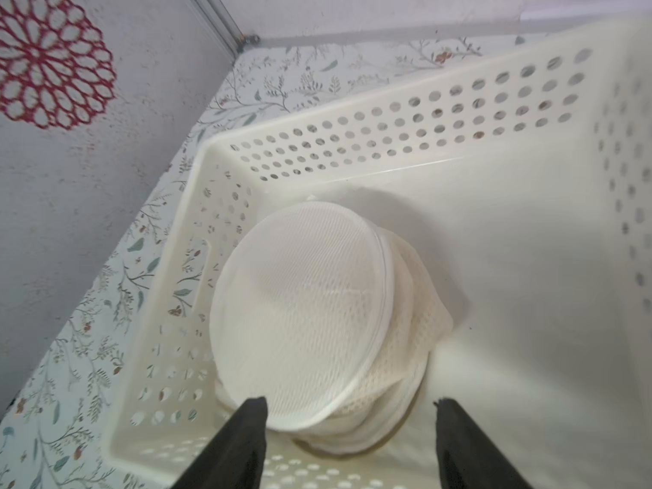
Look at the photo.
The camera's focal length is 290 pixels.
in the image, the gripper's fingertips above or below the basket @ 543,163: below
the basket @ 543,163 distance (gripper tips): 9.3 inches
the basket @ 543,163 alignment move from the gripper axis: right by 6.0 inches / up by 1.7 inches
